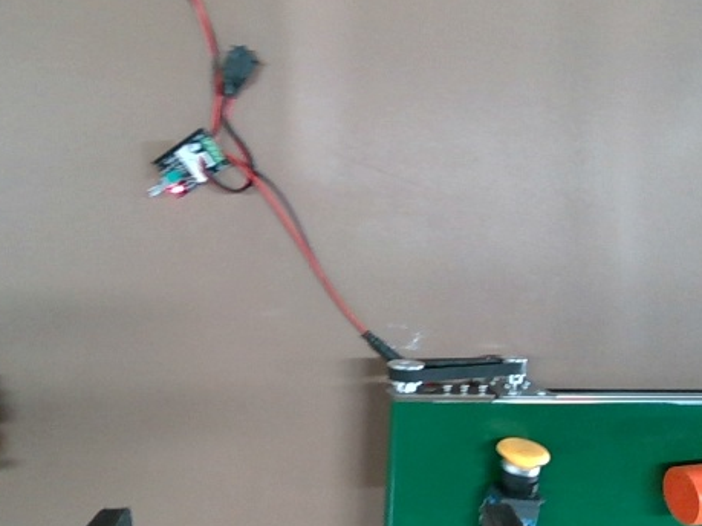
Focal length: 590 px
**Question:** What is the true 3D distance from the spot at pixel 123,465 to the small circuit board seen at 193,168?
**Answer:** 10.0 inches.

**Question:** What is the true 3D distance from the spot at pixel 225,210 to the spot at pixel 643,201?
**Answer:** 14.6 inches.

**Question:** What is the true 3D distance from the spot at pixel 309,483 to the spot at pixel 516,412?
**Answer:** 7.5 inches.

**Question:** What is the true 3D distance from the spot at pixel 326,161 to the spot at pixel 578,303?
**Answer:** 10.3 inches.

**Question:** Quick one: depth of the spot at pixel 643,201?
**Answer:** 21.2 inches.

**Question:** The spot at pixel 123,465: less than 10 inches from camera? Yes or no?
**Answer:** No.

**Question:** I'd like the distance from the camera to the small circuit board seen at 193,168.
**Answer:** 18.6 inches.

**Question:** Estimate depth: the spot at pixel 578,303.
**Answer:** 21.1 inches.

